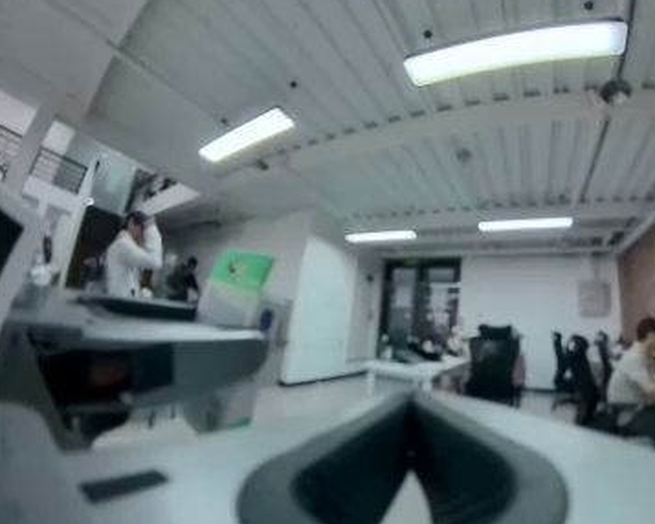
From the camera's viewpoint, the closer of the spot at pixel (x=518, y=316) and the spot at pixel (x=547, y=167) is the spot at pixel (x=547, y=167).
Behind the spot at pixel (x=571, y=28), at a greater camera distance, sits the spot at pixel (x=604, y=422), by 0.41 meters.
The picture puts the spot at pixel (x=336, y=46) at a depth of 1.70 meters.
